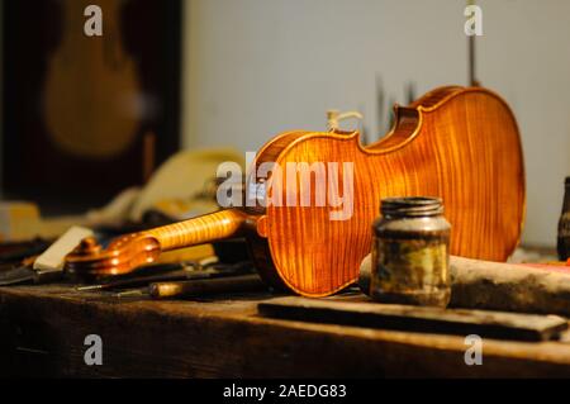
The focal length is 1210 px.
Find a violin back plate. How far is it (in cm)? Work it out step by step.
Location: (397, 166)
Edges: (260, 232), (521, 148)
Apparent size = sqrt((521 - 260)^2 + (232 - 148)^2) = 274 px
Actual size ≈ 30.8 cm
Distance = focal length * actual size / apparent size = 1210 * 30.8 / 274 = 136.0 cm
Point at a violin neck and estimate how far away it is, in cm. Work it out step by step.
Location: (199, 229)
Edges: (142, 233), (246, 218)
Apparent size = sqrt((246 - 142)^2 + (233 - 218)^2) = 105 px
Actual size ≈ 10.4 cm
Distance = focal length * actual size / apparent size = 1210 * 10.4 / 105 = 119.8 cm
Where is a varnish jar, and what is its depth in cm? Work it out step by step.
Location: (411, 252)
Edges: (411, 198), (413, 304)
Apparent size = sqrt((413 - 411)^2 + (304 - 198)^2) = 106 px
Actual size ≈ 10.0 cm
Distance = focal length * actual size / apparent size = 1210 * 10.0 / 106 = 114.2 cm
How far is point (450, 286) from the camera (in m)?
1.160
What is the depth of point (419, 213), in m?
1.138
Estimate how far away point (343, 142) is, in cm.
127.1
